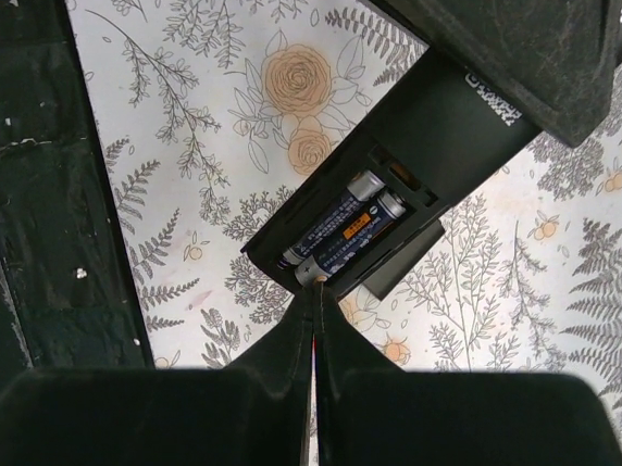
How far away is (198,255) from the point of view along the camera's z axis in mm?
254

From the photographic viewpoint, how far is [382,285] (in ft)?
0.871

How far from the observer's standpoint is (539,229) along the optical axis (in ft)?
0.930

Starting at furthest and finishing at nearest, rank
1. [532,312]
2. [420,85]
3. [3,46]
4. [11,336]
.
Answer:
1. [532,312]
2. [11,336]
3. [3,46]
4. [420,85]

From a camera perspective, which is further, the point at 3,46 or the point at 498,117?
the point at 3,46

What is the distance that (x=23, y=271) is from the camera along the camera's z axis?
24.2cm

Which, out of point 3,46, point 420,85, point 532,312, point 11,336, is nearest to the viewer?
point 420,85

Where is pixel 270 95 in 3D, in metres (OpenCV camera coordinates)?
(-0.023, -0.078, 0.244)

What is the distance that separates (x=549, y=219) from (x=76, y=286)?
302mm

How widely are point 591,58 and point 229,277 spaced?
20.9 cm

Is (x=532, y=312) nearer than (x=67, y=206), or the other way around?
(x=67, y=206)

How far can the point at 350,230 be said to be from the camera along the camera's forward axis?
132 mm

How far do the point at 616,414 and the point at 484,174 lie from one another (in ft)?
1.040

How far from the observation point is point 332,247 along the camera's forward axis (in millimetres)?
134

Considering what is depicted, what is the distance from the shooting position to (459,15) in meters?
0.089

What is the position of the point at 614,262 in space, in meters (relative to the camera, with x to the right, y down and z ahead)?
(0.216, 0.021, 0.297)

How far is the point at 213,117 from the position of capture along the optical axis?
0.793ft

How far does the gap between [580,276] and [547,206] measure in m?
0.059

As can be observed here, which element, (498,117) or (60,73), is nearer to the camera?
(498,117)

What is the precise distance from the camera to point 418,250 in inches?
10.55

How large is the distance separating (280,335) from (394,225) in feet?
0.171

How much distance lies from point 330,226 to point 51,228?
0.613 feet

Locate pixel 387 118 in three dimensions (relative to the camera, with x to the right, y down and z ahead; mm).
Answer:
(21, -31, 115)
